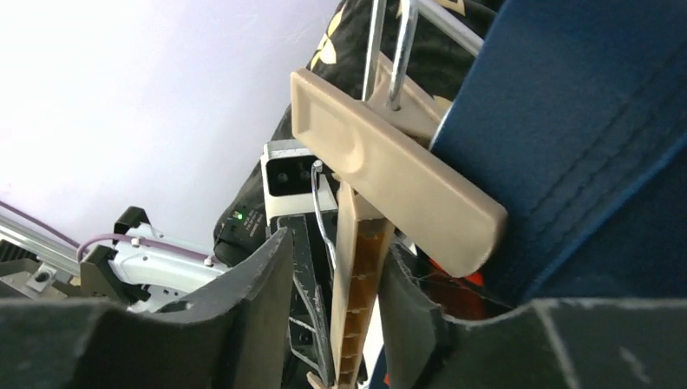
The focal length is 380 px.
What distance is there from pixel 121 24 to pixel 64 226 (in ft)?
1.568

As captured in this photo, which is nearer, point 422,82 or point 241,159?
point 422,82

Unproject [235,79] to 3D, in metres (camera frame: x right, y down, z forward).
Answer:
(-0.224, -0.238, 0.769)

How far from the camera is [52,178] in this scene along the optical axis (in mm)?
810

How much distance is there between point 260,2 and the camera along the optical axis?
722mm

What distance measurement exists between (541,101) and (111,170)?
917mm

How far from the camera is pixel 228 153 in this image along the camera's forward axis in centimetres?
82.3

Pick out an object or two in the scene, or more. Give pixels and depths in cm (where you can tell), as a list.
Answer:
- hook (402, 42)
- clip (395, 168): 10.3 cm

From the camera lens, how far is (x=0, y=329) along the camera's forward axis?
0.033 metres

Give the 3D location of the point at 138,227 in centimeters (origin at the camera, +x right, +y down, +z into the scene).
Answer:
(-25.8, 4.2, 46.4)

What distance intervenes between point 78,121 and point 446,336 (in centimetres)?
92.6

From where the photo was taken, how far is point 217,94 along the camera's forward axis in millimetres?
776

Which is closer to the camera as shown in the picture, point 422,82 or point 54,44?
point 422,82

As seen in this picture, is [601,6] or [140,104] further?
[140,104]

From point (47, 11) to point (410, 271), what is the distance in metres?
0.910

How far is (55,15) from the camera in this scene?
0.697 metres

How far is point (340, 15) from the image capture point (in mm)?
629

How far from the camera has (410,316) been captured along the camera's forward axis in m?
0.092
